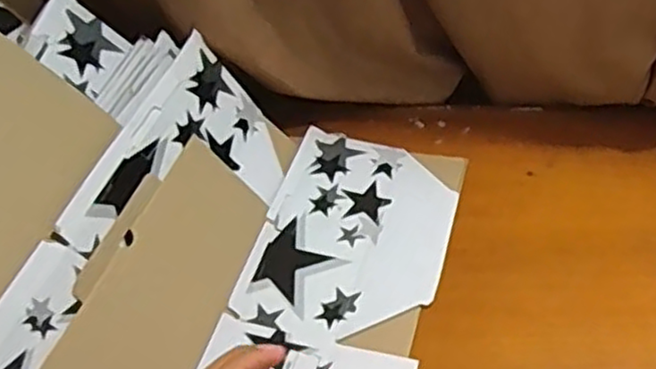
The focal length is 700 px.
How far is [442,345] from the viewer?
26.47 inches

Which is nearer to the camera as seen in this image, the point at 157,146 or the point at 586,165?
the point at 157,146

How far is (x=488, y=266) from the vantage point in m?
0.727

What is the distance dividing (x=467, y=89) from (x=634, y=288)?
0.371m

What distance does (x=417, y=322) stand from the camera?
2.267ft

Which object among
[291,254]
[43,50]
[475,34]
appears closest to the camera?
[43,50]

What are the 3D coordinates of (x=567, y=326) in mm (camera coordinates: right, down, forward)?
(239, 142, 670)

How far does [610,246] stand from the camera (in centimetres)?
72.5

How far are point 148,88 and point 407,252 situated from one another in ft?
1.008

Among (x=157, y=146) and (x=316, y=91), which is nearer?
(x=157, y=146)

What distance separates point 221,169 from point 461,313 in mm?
291

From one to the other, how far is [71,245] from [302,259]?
23.7cm

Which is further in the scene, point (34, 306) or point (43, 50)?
point (43, 50)

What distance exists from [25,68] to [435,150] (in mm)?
449

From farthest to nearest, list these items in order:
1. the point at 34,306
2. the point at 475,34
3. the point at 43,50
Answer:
the point at 475,34 → the point at 43,50 → the point at 34,306

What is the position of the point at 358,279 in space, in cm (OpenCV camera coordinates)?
(3.4, 10.0, 73.4)

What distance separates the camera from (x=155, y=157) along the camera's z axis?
0.688 metres

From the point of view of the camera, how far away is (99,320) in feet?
1.996

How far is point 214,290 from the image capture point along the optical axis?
697 millimetres

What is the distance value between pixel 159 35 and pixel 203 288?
0.887 ft

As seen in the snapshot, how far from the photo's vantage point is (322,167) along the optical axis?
839 mm

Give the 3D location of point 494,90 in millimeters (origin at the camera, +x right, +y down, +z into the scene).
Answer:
(226, -126, 927)

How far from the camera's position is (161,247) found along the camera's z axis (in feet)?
2.202
